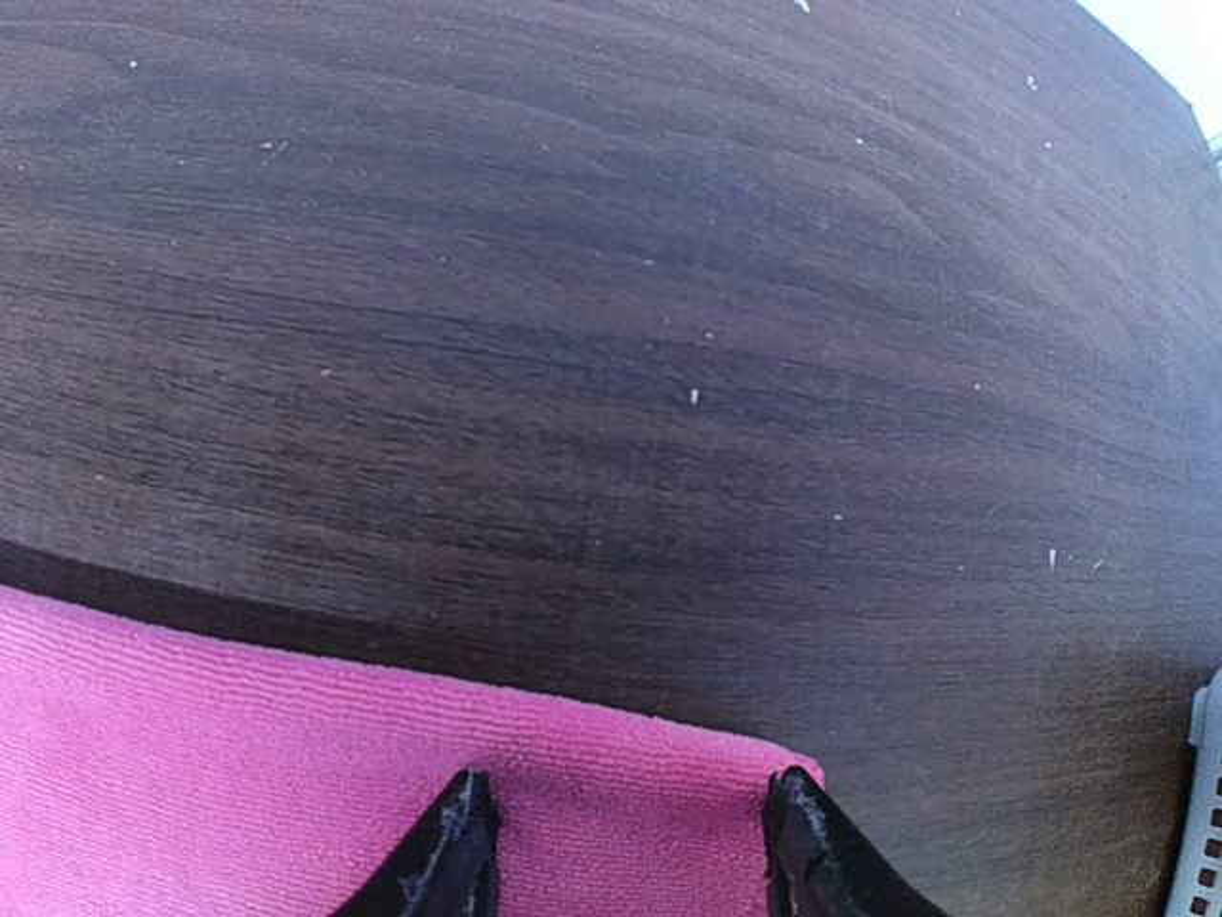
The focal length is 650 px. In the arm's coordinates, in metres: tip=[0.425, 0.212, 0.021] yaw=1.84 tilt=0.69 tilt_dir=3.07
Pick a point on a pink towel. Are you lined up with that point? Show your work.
Pink towel: pixel (188, 774)
Spot straight below the gripper: (631, 801)
Gap right in the picture: about -0.071 m
Gap up in the picture: about 0.003 m
Picture right, in the arm's axes = (cos(yaw), sin(yaw)) = (cos(1.84), sin(1.84)) = (-0.266, 0.964)
Picture up, in the arm's axes = (-sin(yaw), cos(yaw)) = (-0.964, -0.266)
Move = gap right * picture right + gap up * picture up = -0.071 * (-0.266, 0.964) + 0.003 * (-0.964, -0.266) = (0.016, -0.069) m
Target = tip + move = (0.425, 0.212) + (0.016, -0.069) = (0.441, 0.143) m
Length of the move = sqrt(0.016^2 + (-0.069)^2) = 0.071 m
Lined up (within 0.02 m)? 0.071 >= 0.02, so no
